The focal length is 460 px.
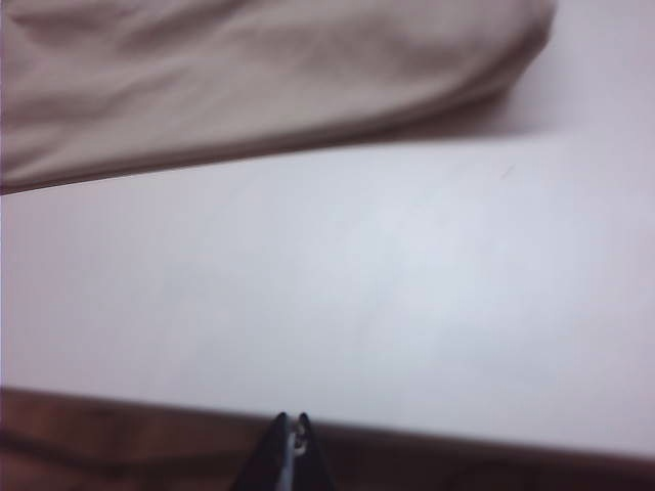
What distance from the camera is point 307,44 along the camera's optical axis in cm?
34.0

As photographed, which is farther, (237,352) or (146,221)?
(146,221)

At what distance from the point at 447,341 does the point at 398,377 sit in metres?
0.03

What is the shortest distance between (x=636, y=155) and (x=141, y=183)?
1.018 ft

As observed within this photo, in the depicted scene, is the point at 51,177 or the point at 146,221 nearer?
the point at 146,221

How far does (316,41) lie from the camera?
335 mm

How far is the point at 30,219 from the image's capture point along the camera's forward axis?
14.19 inches

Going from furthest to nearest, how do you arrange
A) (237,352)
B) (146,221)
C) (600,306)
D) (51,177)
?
(51,177) → (146,221) → (237,352) → (600,306)

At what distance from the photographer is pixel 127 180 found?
350 millimetres

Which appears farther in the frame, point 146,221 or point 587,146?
point 146,221

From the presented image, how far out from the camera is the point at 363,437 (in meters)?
0.20

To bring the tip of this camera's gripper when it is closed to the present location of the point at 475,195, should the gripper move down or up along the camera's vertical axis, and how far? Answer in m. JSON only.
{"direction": "up", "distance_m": 0.062}

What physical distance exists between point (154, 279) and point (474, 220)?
0.619 ft

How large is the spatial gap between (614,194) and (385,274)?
4.49 inches

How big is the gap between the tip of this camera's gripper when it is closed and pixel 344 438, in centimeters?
12.1

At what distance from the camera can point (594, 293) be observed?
0.652 feet

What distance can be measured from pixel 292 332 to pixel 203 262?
8.1cm

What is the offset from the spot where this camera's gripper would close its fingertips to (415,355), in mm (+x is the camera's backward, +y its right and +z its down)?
(-111, 45, 12)

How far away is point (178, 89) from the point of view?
15.24 inches

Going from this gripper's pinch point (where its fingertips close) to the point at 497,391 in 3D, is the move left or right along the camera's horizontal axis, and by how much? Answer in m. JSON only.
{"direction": "right", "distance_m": 0.075}

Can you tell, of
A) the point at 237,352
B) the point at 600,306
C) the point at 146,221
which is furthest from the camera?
the point at 146,221

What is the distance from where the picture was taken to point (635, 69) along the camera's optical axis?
258 mm

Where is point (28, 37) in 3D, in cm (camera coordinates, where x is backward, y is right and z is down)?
(-44.7, -29.4, -19.9)

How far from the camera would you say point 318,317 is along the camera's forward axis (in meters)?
0.23

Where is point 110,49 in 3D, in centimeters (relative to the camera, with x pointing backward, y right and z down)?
(-43.2, -20.6, -18.0)

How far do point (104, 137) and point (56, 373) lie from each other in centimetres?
20.0

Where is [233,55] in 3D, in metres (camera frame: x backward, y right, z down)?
(-0.385, -0.082, -0.155)
